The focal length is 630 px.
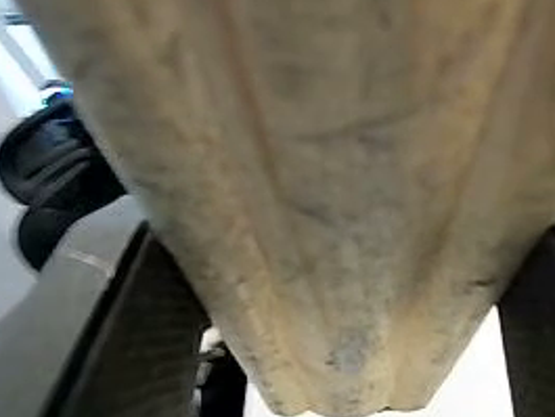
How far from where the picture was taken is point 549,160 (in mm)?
59

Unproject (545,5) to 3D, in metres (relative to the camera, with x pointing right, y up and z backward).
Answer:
(0.021, 0.016, -0.047)

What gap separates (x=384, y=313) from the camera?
8.3 cm

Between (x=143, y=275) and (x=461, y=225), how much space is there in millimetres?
35

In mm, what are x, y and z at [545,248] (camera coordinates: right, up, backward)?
(31, -5, -71)

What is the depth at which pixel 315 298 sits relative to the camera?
80 millimetres

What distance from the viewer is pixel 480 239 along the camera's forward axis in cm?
7.1

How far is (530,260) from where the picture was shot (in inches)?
2.94

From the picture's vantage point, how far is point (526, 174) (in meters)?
0.06

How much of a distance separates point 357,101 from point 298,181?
11 mm

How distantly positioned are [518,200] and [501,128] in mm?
11

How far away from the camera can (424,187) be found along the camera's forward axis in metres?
0.06

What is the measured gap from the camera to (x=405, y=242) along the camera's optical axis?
6.9 cm

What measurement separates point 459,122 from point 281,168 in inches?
0.67

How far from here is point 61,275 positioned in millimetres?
71

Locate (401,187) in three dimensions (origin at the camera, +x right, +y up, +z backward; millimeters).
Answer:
(12, 2, -60)
